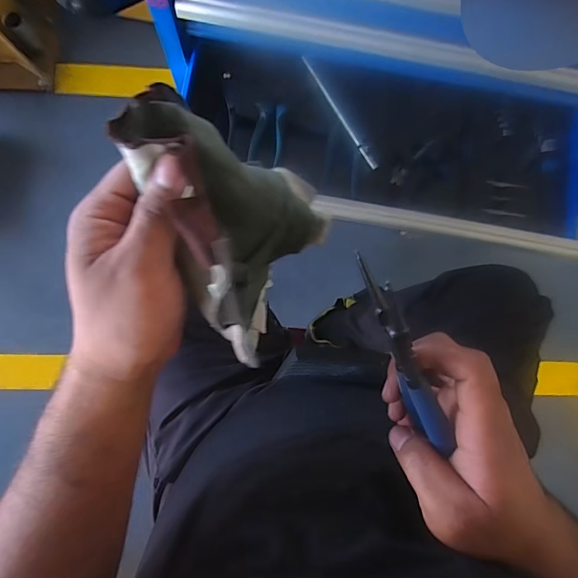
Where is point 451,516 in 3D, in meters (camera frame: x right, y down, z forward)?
(0.085, 0.120, 0.215)

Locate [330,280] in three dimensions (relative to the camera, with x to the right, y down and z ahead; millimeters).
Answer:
(147, -29, 1445)

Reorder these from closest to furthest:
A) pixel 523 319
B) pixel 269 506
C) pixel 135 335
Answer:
pixel 135 335, pixel 269 506, pixel 523 319

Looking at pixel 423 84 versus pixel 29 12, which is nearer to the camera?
pixel 423 84

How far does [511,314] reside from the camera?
58.0 centimetres

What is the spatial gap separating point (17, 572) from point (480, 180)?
654 millimetres

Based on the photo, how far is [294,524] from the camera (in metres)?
0.252

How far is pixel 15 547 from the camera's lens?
23.7 centimetres

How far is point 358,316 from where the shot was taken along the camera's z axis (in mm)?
869

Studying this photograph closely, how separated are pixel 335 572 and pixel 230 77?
0.638 m

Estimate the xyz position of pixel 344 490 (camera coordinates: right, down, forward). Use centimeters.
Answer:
(3.6, 12.9, 26.2)

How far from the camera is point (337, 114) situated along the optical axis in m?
0.607

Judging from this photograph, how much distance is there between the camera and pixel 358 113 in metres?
0.611

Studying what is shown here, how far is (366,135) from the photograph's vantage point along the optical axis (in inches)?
23.95

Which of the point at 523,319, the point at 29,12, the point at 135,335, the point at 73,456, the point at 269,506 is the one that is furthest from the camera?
the point at 29,12

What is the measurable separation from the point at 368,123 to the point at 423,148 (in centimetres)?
9.1

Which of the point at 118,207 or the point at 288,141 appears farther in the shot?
the point at 288,141

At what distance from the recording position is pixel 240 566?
0.239 metres

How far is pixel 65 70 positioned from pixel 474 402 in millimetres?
1764

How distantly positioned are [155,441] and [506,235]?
52.3 cm

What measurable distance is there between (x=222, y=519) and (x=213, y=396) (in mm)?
198

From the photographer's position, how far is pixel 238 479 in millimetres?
305
